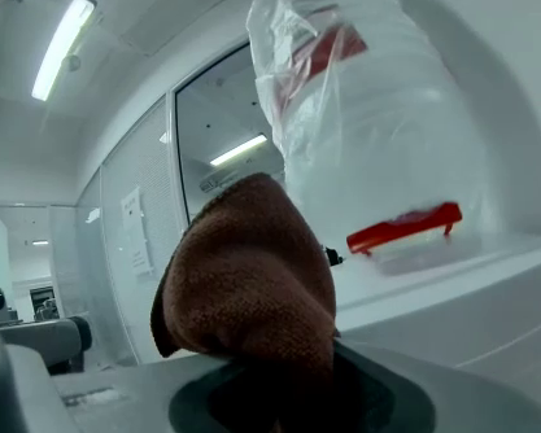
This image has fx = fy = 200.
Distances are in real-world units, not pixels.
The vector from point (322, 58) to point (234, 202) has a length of 16 cm.
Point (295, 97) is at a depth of 19 cm.
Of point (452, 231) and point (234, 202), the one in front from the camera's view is point (234, 202).
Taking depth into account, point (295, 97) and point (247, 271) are 18 cm apart.
